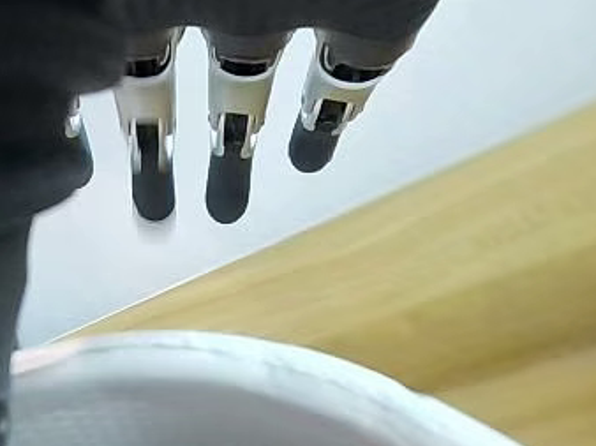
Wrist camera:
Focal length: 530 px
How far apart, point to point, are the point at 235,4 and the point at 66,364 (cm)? 8.6 centimeters
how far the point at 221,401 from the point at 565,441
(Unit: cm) 9.4 centimeters
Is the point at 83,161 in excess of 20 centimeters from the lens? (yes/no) No
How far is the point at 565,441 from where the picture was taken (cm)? 15.4 centimeters
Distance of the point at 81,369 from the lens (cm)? 11.3 centimeters
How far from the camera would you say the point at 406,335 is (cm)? 21.8 centimeters
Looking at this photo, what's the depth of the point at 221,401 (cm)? 12.0 centimeters
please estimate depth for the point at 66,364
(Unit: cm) 11.3 centimeters
